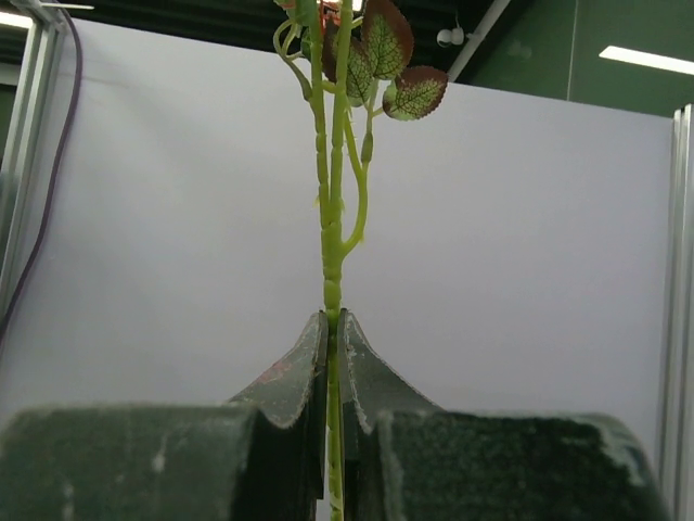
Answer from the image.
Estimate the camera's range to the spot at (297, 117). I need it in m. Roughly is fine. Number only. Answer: 0.66
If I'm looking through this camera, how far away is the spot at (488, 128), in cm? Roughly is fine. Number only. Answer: 68
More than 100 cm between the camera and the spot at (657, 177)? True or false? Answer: False
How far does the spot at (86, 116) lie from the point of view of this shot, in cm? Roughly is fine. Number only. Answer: 64
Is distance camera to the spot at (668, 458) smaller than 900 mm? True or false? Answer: True
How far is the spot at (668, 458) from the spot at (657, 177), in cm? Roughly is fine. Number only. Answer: 44
